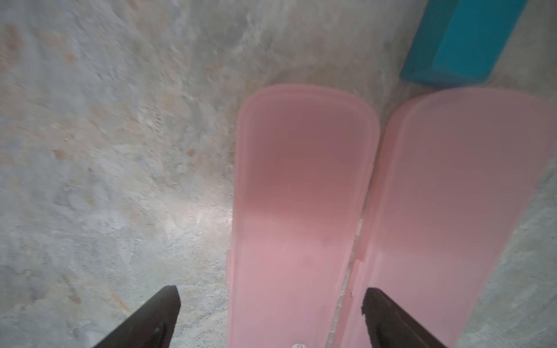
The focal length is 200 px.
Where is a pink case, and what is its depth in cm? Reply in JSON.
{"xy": [308, 132], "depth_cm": 11.6}
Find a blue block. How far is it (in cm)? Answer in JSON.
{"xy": [465, 29], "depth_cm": 7.8}
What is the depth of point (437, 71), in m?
0.083
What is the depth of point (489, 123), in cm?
10.6
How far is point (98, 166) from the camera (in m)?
0.134
